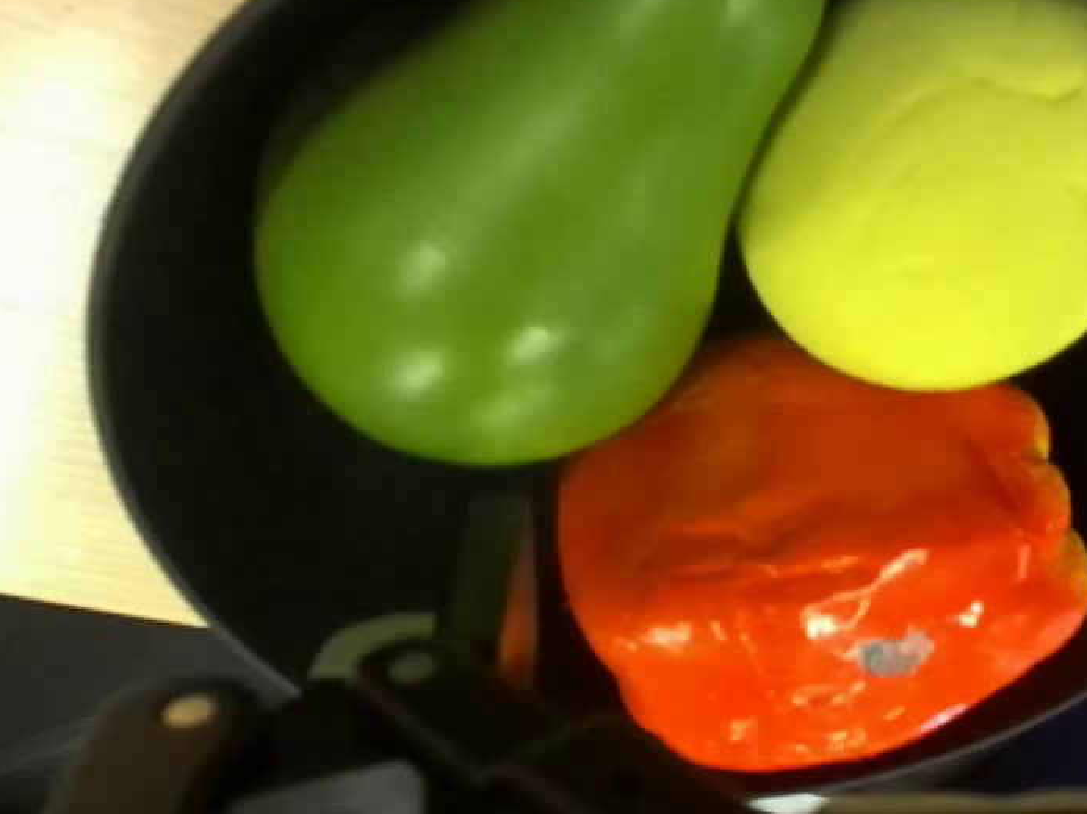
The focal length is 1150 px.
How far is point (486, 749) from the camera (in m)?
0.099
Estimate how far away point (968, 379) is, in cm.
16.0
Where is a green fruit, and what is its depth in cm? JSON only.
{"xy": [500, 202], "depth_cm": 13.8}
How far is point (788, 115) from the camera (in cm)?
14.8
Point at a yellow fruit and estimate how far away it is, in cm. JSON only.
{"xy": [953, 207], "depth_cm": 14.3}
